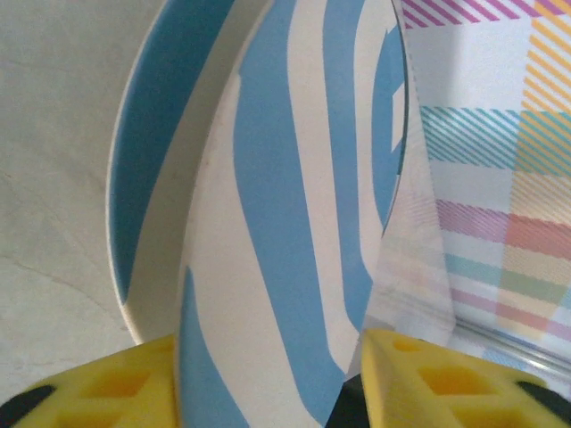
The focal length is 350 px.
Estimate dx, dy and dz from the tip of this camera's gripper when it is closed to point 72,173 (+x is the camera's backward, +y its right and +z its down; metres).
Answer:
(-0.020, -0.068, -0.049)

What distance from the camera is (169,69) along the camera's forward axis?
9.1cm

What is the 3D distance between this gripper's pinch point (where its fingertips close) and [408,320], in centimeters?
46.3

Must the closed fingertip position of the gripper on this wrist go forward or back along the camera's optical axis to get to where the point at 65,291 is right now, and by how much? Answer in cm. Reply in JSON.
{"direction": "forward", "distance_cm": 2.8}

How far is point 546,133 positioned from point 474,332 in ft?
2.454

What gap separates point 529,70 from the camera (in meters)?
0.270

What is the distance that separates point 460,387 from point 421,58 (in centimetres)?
30.4

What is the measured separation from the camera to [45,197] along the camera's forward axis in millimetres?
108

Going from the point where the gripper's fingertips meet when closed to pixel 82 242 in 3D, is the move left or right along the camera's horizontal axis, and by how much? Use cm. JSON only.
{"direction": "left", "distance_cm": 6.9}

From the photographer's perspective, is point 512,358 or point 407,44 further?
point 512,358

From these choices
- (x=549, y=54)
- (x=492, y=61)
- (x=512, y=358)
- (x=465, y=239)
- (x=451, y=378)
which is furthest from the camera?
(x=512, y=358)

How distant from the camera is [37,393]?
6.1 cm

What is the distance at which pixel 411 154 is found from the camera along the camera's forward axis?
343 millimetres

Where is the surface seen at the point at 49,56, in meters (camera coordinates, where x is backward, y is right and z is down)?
(-0.100, -0.066, -0.046)

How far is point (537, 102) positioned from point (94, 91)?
0.331 meters

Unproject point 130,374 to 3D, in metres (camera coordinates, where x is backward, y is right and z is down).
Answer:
(-0.070, -0.030, 0.032)

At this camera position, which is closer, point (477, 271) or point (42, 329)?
point (42, 329)

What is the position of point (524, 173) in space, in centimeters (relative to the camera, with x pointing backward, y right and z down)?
(-36.4, 25.6, -4.4)

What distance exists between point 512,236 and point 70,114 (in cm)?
53.2

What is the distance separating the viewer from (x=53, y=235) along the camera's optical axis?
0.370ft

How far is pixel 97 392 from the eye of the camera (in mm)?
67

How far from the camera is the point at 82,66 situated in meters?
0.107

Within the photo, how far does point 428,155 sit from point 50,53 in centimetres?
39.7

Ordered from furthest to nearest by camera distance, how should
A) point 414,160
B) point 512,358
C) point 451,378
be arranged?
point 512,358 > point 414,160 > point 451,378

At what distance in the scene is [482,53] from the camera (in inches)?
10.89

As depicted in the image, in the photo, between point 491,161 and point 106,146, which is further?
point 491,161

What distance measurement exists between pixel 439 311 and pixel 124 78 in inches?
27.47
